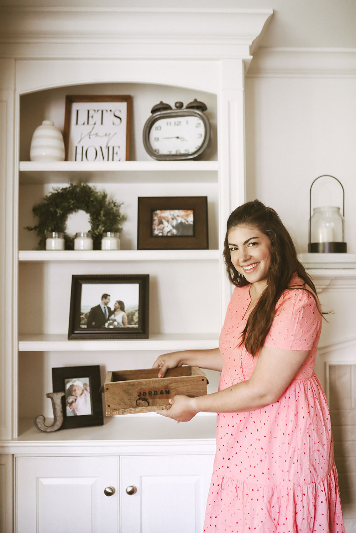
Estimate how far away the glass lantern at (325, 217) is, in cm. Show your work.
Edges: (326, 174), (326, 253)
Real size ≈ 38.4 cm
Size in pixels = 253 − 174 = 79 px
Focal length ≈ 390 px
Depth = focal length × real size ÷ size in pixels = 390 × 38.4 ÷ 79 = 189.6 cm
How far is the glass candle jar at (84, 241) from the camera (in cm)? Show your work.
Edges: (74, 241), (92, 241)
Real size ≈ 8.7 cm
Size in pixels = 92 − 74 = 18 px
Depth = focal length × real size ÷ size in pixels = 390 × 8.7 ÷ 18 = 188.5 cm
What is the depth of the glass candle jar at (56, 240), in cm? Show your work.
Edges: (45, 241), (64, 241)
Real size ≈ 8.8 cm
Size in pixels = 64 − 45 = 19 px
Depth = focal length × real size ÷ size in pixels = 390 × 8.8 ÷ 19 = 180.6 cm
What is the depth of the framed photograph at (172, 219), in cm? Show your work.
Edges: (137, 222), (208, 222)
Real size ≈ 34.1 cm
Size in pixels = 208 − 137 = 71 px
Depth = focal length × real size ÷ size in pixels = 390 × 34.1 ÷ 71 = 187.3 cm
